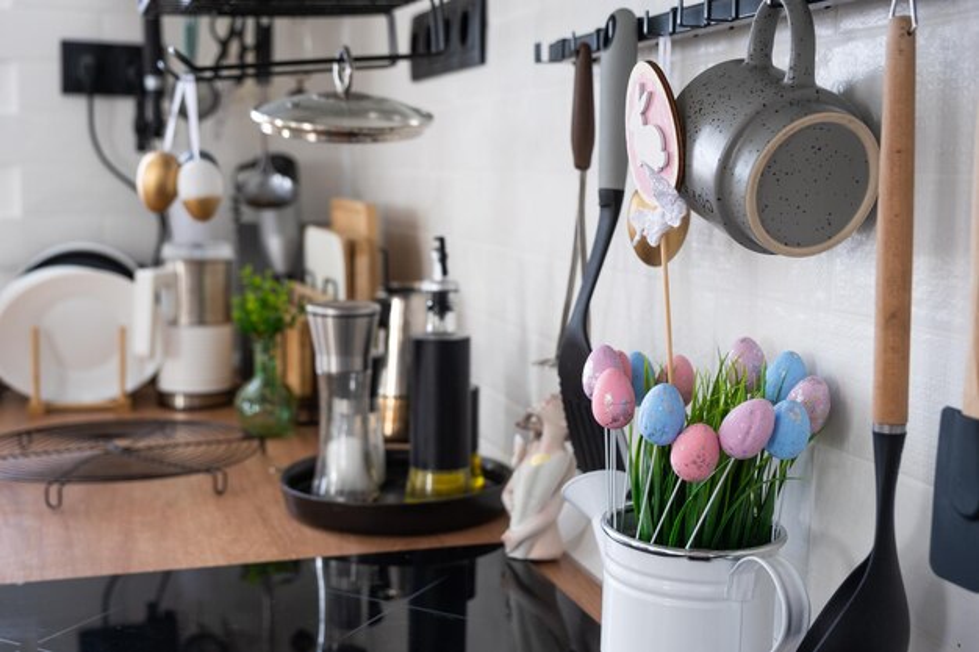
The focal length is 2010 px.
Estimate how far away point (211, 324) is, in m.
2.421
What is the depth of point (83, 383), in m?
2.438
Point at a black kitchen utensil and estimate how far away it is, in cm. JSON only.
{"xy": [607, 222], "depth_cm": 159.3}
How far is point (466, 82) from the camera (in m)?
2.096
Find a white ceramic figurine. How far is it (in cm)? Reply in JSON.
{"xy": [538, 487], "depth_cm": 174.0}
